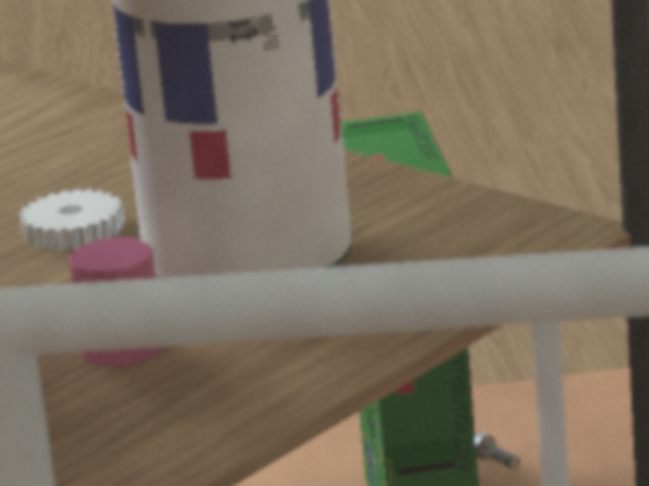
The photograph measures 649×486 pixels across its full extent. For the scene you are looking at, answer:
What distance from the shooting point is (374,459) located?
3.689 ft

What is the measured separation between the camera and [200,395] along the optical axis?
0.807m

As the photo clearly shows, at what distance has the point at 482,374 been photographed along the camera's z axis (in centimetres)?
275.0

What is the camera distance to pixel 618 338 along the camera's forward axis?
2.798 metres

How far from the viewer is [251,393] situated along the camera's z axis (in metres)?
0.805

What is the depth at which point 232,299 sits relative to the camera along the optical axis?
1.113ft
